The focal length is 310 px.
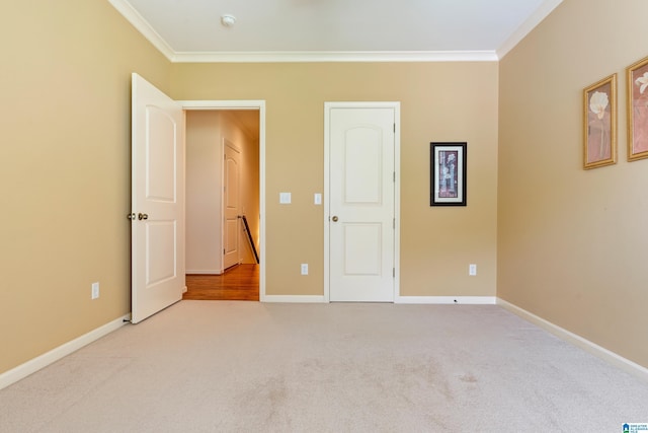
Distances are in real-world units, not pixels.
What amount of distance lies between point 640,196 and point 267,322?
2698 millimetres

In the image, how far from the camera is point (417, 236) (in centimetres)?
329

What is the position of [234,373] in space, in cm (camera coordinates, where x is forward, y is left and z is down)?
(178, 52, 91)

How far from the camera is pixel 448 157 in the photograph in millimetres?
3275

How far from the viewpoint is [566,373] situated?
5.91 feet

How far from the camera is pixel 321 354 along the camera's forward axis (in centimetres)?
204

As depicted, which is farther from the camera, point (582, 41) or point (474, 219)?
point (474, 219)

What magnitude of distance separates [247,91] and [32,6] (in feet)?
5.74

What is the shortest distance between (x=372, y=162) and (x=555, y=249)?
1.79 m

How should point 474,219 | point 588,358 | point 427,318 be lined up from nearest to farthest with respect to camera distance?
point 588,358, point 427,318, point 474,219

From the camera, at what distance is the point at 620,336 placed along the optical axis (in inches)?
74.1

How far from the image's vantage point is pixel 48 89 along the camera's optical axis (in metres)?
1.91

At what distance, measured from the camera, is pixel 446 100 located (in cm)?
328

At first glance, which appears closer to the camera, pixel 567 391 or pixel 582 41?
pixel 567 391

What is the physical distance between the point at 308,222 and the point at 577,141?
2371mm

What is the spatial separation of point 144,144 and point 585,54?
349 cm

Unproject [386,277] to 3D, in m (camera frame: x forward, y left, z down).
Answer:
(3.30, -0.67, 0.66)

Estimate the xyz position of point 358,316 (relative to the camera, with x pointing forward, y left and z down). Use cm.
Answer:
(284, -32, 93)

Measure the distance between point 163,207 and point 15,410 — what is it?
71.5 inches

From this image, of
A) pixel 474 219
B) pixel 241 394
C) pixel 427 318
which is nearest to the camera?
pixel 241 394

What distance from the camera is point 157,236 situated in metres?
2.85

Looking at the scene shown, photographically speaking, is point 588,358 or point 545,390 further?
point 588,358

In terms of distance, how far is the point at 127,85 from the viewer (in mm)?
2629
